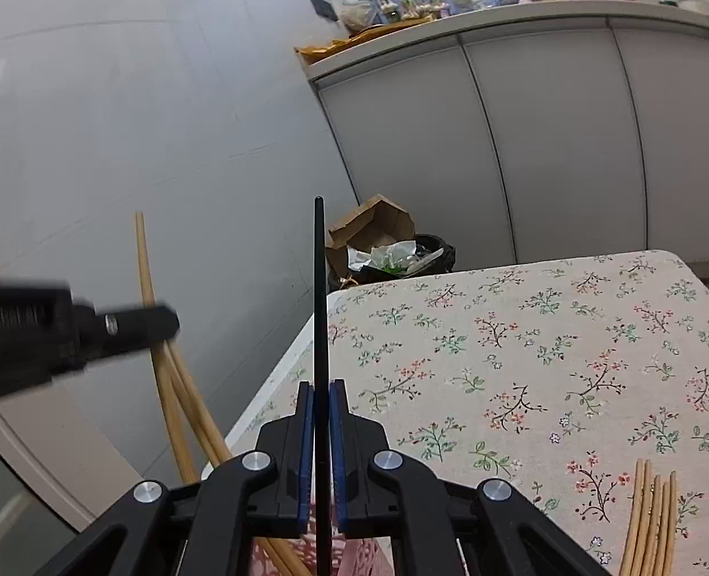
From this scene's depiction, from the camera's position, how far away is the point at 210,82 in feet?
1.675

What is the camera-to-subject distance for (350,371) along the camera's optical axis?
0.383 metres

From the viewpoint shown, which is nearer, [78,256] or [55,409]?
[55,409]

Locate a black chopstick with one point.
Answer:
(320, 295)

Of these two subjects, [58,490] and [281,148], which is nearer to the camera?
[58,490]

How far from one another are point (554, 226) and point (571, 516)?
0.777 m

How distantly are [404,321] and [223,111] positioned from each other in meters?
0.471

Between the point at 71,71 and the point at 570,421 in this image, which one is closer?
the point at 570,421

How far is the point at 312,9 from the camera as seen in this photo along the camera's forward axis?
34.96 inches

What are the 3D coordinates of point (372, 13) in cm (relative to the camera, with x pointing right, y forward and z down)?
(10.4, 108.0, -110.2)

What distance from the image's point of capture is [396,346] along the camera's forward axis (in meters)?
0.403

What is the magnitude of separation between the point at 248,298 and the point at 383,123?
1.856 feet

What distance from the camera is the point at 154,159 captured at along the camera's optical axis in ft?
1.352

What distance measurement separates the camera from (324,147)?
83.1 centimetres

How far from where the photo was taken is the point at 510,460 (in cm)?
22.6

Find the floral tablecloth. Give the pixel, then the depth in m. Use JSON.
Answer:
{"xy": [527, 341], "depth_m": 0.336}

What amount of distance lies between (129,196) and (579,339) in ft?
1.830

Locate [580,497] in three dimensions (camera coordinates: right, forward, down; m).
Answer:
(0.163, 0.173, 0.141)

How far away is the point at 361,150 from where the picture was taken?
87.5 cm
